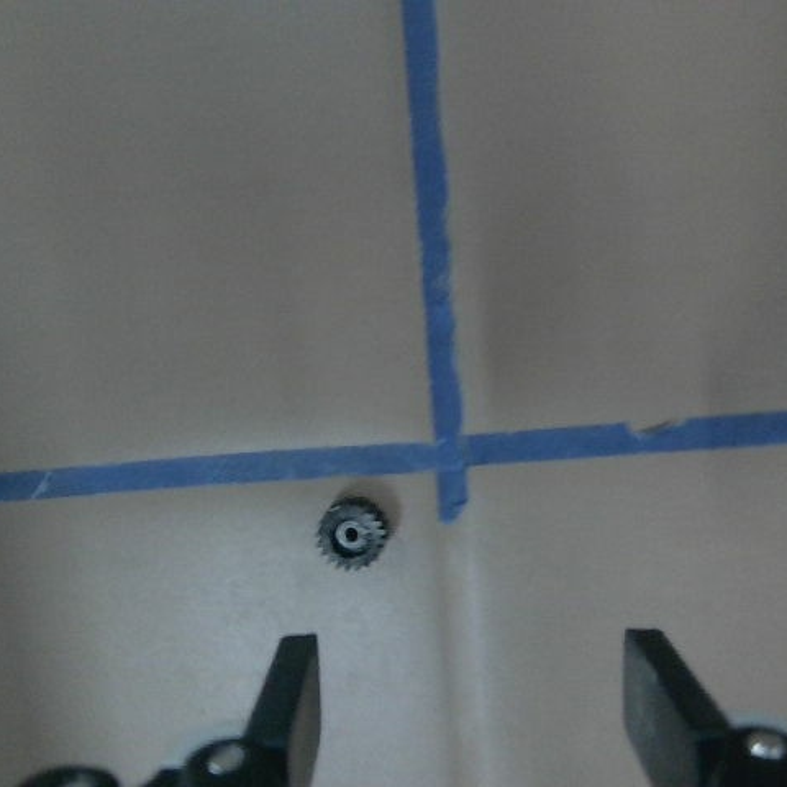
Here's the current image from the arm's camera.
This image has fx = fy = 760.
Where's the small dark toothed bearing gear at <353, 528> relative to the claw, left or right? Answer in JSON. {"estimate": "left"}
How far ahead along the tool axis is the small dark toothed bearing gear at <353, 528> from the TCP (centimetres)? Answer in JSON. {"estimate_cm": 8.5}
